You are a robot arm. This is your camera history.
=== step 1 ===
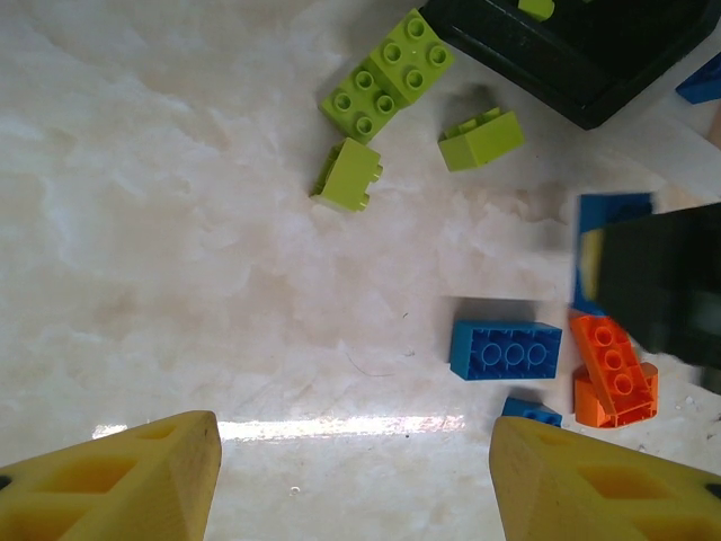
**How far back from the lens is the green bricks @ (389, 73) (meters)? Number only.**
0.212

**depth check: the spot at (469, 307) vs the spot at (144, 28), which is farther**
spot at (469, 307)

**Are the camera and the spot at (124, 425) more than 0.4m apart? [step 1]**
no

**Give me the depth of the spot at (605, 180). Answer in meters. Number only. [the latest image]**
0.293

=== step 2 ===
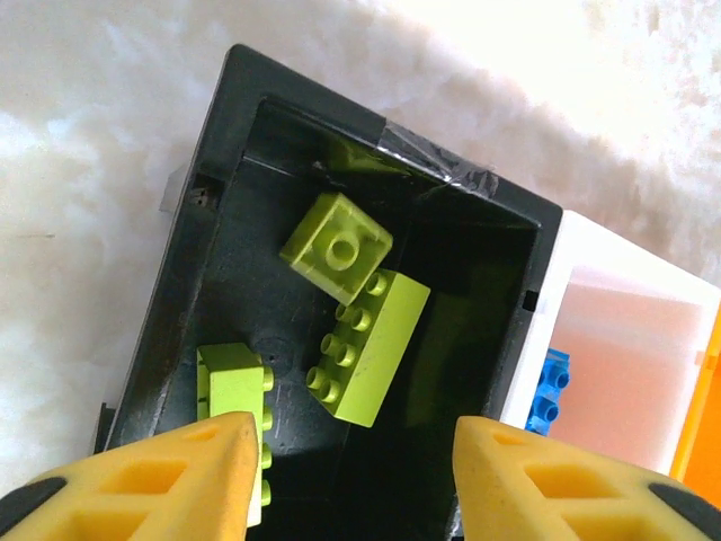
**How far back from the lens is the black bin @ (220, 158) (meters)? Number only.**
0.102

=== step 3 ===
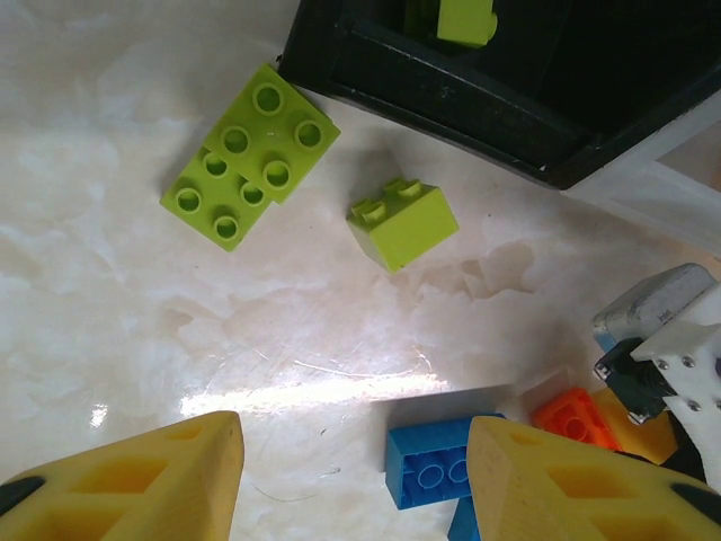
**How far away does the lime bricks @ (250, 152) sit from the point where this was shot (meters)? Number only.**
0.140

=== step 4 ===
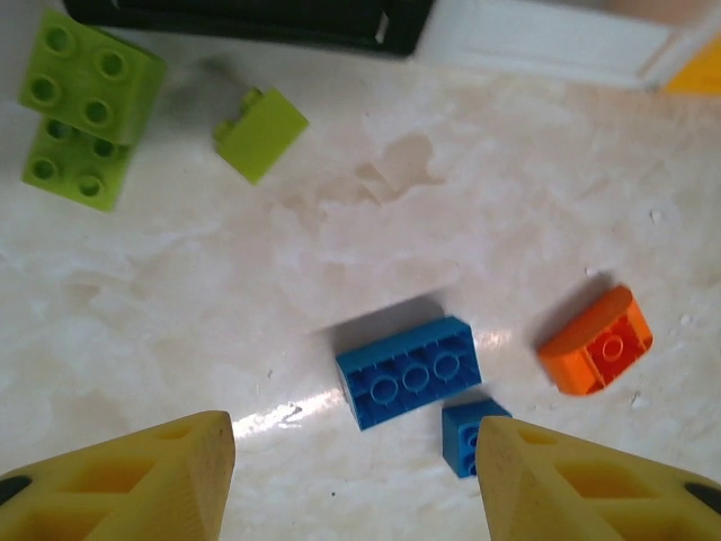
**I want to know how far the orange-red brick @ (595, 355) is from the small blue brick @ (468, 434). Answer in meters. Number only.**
0.082

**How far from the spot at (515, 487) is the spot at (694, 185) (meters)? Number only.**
0.266

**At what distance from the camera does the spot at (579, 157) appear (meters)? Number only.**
0.233

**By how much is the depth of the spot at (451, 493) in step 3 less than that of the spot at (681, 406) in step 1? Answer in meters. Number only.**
0.126

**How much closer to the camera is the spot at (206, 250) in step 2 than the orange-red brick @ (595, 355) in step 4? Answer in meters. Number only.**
0.132

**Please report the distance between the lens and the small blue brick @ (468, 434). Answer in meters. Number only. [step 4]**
0.224

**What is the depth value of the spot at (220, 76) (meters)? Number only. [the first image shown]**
0.221

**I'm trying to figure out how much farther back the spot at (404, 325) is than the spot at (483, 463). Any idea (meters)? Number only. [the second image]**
0.111

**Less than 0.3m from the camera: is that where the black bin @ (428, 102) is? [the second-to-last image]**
yes

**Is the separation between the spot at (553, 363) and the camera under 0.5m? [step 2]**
yes

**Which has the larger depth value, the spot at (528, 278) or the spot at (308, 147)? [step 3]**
spot at (528, 278)

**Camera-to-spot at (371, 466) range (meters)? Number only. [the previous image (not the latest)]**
0.227

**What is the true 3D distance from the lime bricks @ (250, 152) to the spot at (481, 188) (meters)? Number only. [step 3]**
0.109

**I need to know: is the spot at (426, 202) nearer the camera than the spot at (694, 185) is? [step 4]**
yes

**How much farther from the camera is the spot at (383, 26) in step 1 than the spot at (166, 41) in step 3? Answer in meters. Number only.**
0.087

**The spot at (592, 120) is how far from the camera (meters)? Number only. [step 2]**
0.267

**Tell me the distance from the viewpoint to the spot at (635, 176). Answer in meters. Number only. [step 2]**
0.294

